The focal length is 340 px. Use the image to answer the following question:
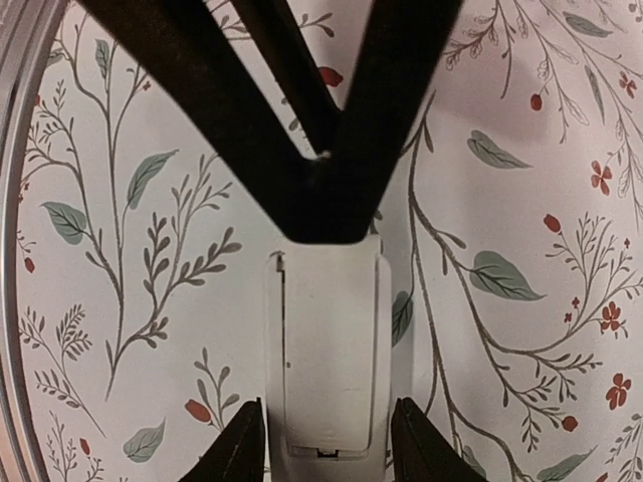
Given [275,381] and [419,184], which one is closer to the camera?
[275,381]

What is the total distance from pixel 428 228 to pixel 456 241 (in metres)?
0.01

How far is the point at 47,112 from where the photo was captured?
0.12 metres

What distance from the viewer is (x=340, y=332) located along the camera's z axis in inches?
3.42

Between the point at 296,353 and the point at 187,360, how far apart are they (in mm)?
50

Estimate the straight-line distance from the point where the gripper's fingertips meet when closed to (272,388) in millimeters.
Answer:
20

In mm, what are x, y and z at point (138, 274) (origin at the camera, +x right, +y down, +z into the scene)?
(-69, 13, 115)

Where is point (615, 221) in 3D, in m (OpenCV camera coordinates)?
(0.122, -0.007, 0.107)

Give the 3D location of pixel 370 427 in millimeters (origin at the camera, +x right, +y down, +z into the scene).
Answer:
(13, 52, 85)

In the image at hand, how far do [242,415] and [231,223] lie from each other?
0.06m

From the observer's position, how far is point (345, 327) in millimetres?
87

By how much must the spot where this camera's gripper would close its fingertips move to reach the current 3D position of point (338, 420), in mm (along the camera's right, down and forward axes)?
(3, -3, -8)

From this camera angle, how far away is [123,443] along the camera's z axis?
110 millimetres

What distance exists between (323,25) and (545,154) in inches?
3.99

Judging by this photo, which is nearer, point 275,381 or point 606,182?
point 275,381

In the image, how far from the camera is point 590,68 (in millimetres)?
113

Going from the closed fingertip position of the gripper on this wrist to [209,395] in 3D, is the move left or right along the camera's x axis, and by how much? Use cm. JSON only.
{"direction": "left", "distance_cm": 4.2}

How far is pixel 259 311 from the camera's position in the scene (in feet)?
0.37

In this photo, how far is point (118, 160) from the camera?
4.72 inches

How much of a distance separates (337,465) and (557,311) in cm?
9.4

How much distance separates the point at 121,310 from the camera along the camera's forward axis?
0.11 meters

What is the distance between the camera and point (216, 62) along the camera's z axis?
0.145ft

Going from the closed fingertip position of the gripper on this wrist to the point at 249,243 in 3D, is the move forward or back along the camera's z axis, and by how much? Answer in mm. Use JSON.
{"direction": "forward", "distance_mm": 21}

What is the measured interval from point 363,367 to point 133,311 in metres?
0.09
